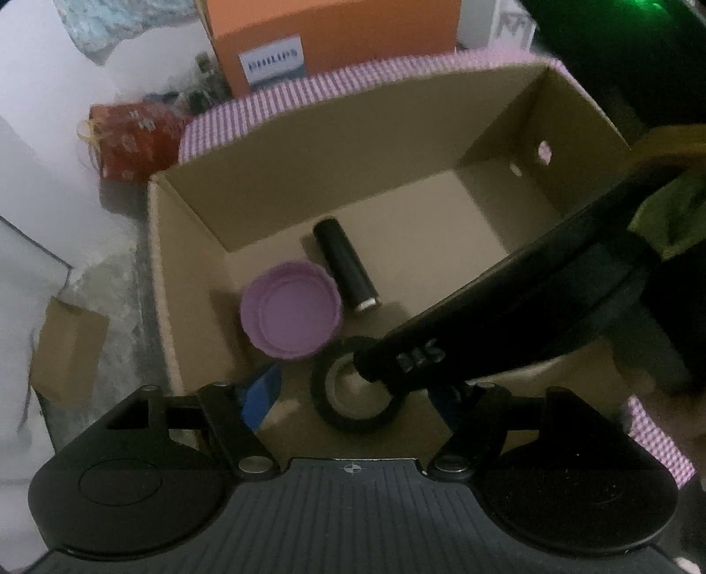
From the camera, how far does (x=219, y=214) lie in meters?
0.221

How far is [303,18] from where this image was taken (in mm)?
354

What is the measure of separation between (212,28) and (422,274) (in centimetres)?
45.7

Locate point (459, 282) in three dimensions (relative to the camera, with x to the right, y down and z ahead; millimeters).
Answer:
(78, -7, 241)

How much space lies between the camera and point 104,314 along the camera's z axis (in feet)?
2.469

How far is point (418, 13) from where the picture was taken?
0.391 m

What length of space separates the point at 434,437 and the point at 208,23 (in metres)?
0.569

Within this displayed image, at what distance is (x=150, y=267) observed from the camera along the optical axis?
0.788 meters

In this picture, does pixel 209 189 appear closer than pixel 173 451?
No

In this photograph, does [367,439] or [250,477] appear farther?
[367,439]

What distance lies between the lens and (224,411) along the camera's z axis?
0.271 feet

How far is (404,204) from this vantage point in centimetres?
26.8

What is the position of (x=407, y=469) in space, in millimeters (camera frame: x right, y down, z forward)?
(11, 37, 61)

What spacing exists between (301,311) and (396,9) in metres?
0.486

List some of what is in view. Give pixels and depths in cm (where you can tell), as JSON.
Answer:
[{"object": "purple lid", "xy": [291, 309], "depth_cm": 23.1}, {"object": "red patterned packet", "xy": [128, 141], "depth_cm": 60.2}, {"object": "olive sleeve", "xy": [670, 220]}, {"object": "open cardboard box", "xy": [353, 146], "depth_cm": 21.4}, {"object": "black cylinder", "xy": [344, 264], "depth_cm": 23.1}, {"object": "small cardboard box", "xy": [66, 348]}]

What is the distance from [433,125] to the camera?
21.9cm

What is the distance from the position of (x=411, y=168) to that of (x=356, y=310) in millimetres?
125
